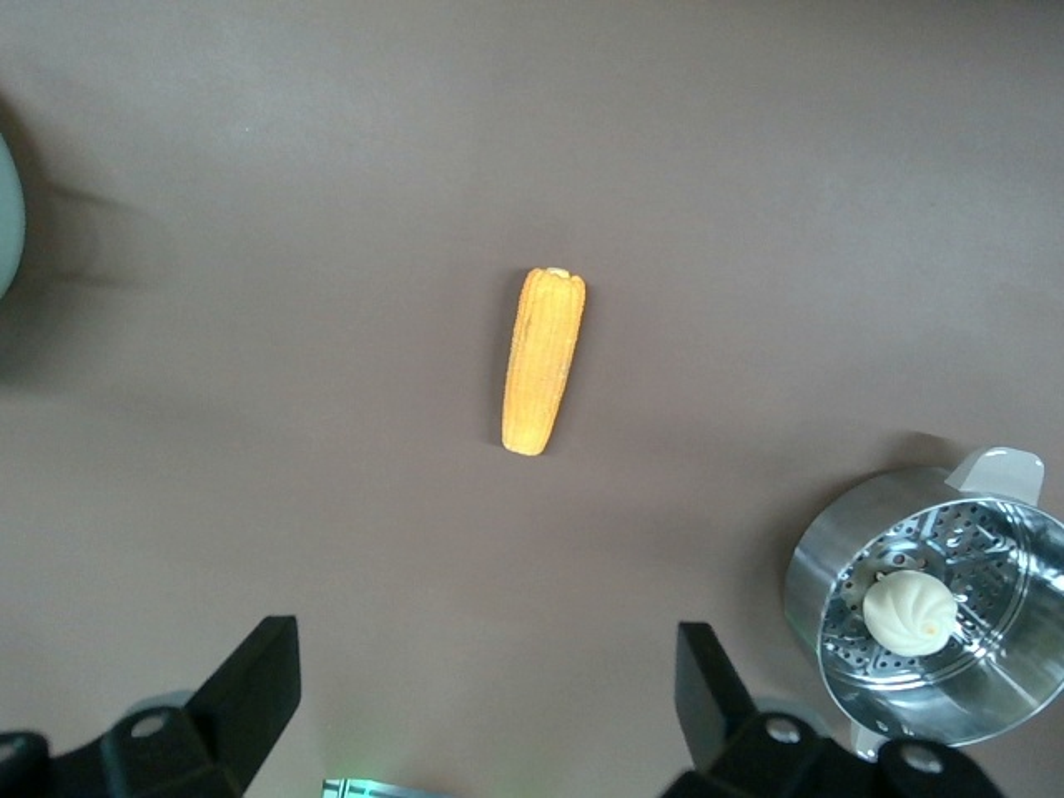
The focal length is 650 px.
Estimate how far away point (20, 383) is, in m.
0.555
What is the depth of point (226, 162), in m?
0.513
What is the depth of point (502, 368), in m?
0.560
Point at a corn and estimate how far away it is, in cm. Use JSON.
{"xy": [552, 295], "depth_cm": 50.1}
